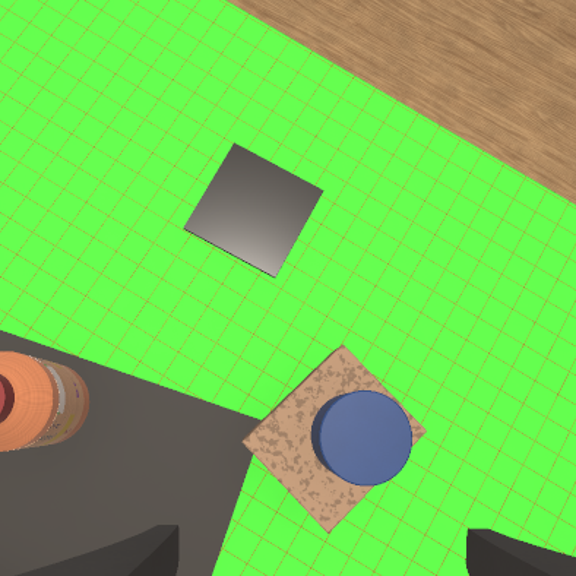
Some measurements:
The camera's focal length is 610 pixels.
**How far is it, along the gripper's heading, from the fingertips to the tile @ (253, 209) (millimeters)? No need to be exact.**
315

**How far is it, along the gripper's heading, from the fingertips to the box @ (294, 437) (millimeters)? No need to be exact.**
228

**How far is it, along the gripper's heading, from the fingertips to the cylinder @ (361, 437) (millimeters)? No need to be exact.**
186

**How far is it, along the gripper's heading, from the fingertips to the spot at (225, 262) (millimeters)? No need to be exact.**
310

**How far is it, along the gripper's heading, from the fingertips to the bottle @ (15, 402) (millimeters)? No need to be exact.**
180

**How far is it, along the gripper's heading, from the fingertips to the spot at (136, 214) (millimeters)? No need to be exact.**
314

